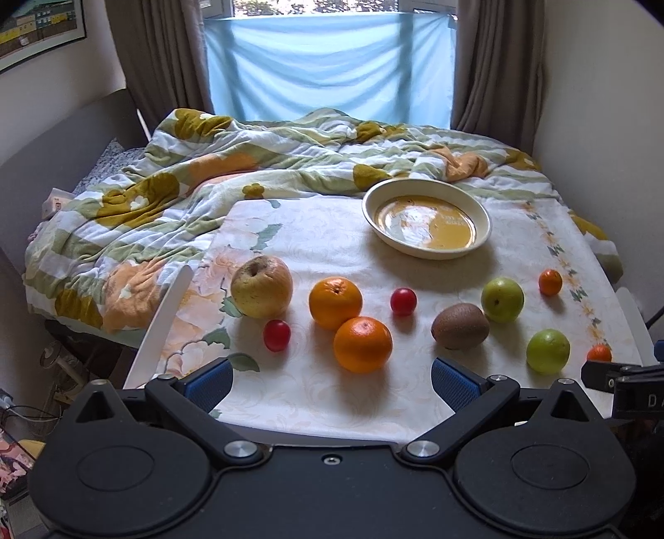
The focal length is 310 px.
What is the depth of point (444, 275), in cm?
38.9
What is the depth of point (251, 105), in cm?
145.9
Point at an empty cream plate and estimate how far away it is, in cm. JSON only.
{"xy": [426, 217], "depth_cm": 46.9}
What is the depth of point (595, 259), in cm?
38.5
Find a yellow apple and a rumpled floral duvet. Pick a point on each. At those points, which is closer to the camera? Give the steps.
Yellow apple: at (261, 285), depth ≈ 31.5 cm
Rumpled floral duvet: at (174, 199), depth ≈ 92.9 cm
Compare the depths: 31.5 < 92.9
Answer: yellow apple
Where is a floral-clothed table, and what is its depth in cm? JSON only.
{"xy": [315, 397], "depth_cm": 28.9}
